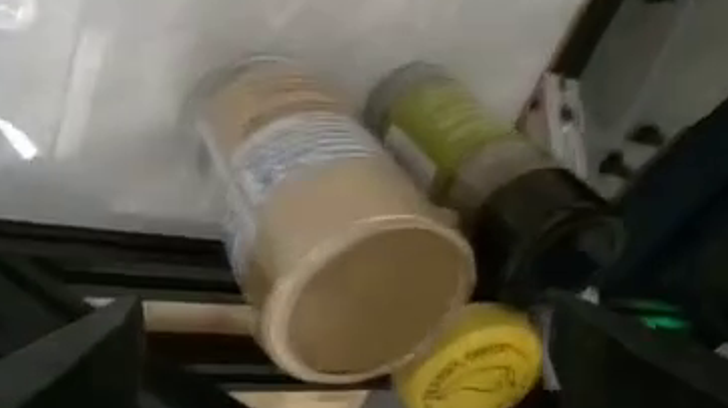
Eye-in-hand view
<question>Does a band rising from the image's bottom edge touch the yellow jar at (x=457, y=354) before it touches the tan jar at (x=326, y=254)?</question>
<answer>Yes</answer>
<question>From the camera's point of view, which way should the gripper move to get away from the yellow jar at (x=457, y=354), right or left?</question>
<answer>Left</answer>
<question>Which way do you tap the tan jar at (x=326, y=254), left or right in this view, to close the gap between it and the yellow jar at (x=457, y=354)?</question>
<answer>Right</answer>
